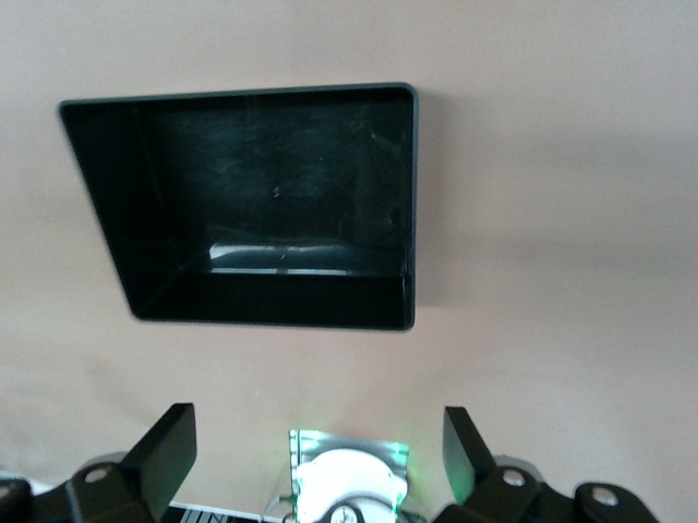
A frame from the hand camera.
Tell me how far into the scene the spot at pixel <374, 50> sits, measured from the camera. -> 41 cm.
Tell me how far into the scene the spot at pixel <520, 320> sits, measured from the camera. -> 53 cm.
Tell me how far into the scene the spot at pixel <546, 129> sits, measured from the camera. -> 42 cm.
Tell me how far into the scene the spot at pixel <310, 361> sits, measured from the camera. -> 60 cm.
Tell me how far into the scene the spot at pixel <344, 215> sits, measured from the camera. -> 49 cm.
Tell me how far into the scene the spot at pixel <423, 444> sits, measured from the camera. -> 65 cm.
